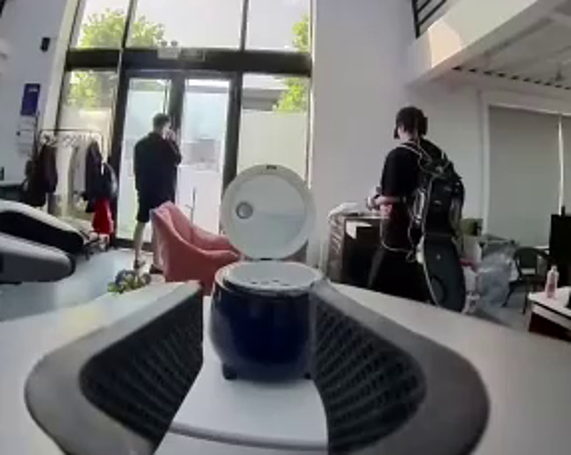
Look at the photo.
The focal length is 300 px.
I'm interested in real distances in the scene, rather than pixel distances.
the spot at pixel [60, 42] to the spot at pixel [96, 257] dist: 10 ft
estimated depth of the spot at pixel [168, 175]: 9 ft
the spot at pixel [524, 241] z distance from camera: 13 ft
